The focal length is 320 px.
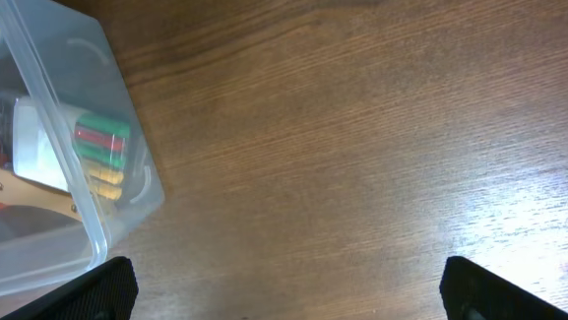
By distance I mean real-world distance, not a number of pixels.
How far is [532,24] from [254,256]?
275mm

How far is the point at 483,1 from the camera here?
0.218 m

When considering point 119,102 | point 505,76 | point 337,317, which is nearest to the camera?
point 505,76

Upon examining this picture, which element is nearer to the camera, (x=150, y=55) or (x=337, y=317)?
(x=150, y=55)

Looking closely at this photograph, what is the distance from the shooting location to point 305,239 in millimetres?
275

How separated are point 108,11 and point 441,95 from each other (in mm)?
270

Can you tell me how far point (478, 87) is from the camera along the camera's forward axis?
0.230 m

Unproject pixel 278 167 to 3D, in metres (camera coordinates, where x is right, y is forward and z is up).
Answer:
(-0.005, 0.264, -0.007)

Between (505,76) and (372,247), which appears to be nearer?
(505,76)

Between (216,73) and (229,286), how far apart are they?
0.625ft

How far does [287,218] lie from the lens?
273mm

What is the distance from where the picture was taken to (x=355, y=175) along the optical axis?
256 mm

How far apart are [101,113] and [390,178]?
220 millimetres

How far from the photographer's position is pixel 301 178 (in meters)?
0.264

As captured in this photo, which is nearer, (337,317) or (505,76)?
(505,76)

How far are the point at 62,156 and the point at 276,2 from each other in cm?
17.6

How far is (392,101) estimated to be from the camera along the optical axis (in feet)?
0.789

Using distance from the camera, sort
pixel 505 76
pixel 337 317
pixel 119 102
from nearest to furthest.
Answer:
pixel 505 76
pixel 119 102
pixel 337 317

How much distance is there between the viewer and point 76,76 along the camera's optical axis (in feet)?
0.683

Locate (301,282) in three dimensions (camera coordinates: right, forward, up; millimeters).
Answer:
(16, 284, -108)

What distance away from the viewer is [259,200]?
27.3cm

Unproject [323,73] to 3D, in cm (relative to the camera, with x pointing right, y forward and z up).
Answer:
(3.0, 24.3, 6.6)

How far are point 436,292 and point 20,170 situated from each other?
366mm
